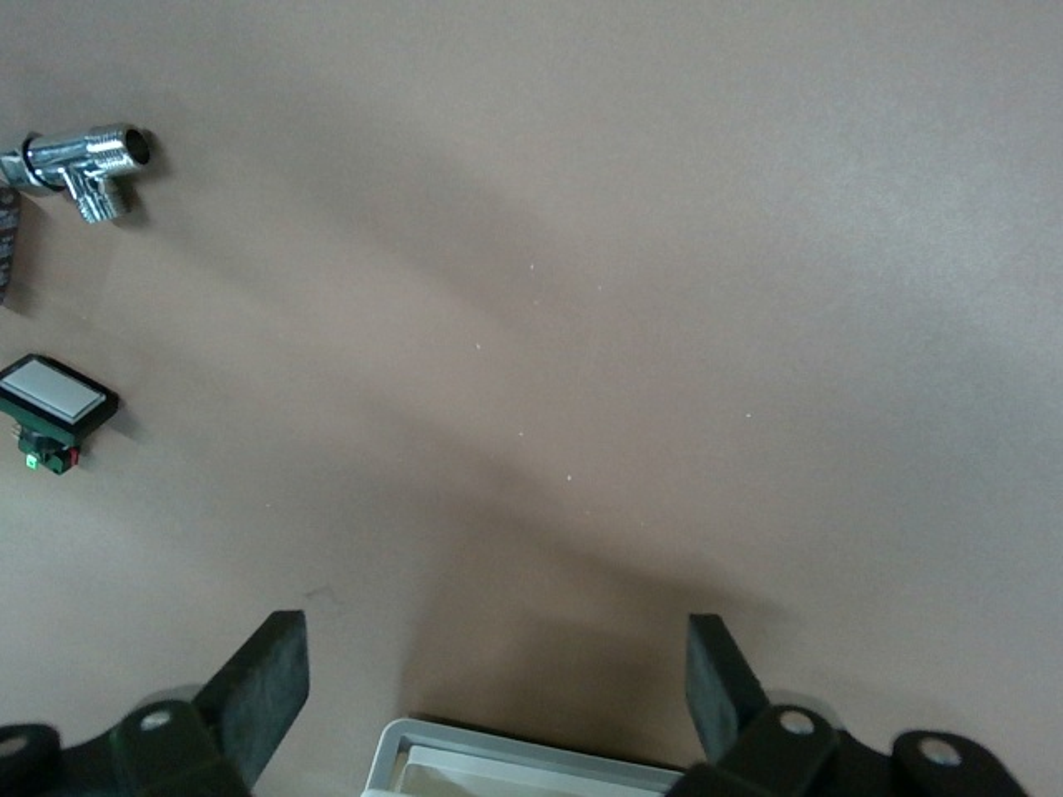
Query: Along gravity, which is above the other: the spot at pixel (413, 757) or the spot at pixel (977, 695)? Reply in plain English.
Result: Of the spot at pixel (413, 757) and the spot at pixel (977, 695), the spot at pixel (413, 757) is higher.
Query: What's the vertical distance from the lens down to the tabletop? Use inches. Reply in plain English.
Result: The camera is 11.2 inches above the tabletop.
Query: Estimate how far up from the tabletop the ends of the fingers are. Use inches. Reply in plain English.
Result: The fingertips are 6.6 inches off the tabletop.
